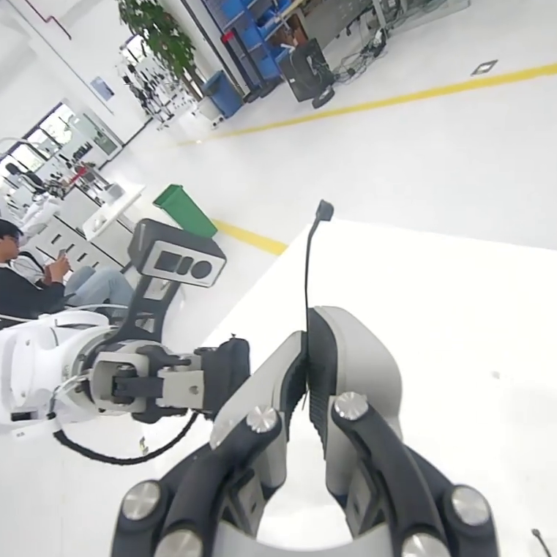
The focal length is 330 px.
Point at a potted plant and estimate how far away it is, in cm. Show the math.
Position in the image: (139, 10)
Endpoints: (150, 49), (177, 24)
Size in the image = sqrt((177 - 150)**2 + (49 - 24)**2) = 37 px
Actual size ~ 43.9 cm
Depth = focal length * actual size / size in the image = 330 * 43.9 / 37 = 391.5 cm
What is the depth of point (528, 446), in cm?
30.3
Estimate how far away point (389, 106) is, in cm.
241.3
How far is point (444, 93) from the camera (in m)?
2.106
